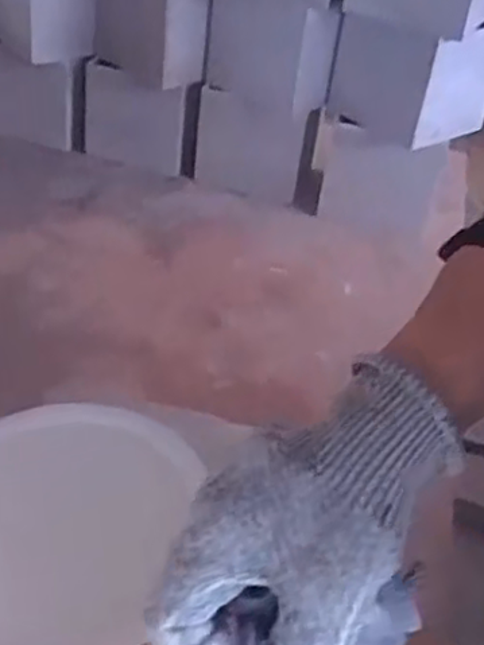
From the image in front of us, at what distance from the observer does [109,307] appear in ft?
2.351

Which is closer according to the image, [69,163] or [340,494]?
[340,494]

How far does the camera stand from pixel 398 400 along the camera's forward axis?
31.7 cm

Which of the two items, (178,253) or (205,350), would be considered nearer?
(205,350)

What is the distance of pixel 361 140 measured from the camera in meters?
0.798

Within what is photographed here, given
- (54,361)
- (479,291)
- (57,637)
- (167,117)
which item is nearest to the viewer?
(479,291)

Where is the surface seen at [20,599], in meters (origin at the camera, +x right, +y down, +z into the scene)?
(-0.115, 0.143, 0.446)

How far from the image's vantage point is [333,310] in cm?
74.0

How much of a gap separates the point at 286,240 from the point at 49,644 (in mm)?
467

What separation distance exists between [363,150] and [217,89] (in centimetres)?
15.9

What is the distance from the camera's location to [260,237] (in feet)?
2.664

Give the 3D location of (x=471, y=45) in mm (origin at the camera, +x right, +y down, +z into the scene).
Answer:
(204, -247, 728)

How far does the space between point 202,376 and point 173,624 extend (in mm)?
370

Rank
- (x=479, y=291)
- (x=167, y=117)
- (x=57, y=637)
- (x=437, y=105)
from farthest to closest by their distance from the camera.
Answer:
(x=167, y=117) > (x=437, y=105) > (x=57, y=637) > (x=479, y=291)

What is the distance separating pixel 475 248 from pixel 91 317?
1.334 ft

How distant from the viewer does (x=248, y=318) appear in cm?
73.8

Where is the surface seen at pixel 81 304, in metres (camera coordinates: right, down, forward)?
(-0.137, -0.015, 0.711)

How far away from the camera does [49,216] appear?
31.76 inches

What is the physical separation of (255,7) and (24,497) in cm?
51.3

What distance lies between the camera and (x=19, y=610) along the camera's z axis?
1.448 ft

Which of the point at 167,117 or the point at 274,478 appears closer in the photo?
the point at 274,478

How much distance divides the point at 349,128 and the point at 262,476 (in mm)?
557

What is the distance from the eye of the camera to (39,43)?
0.804m
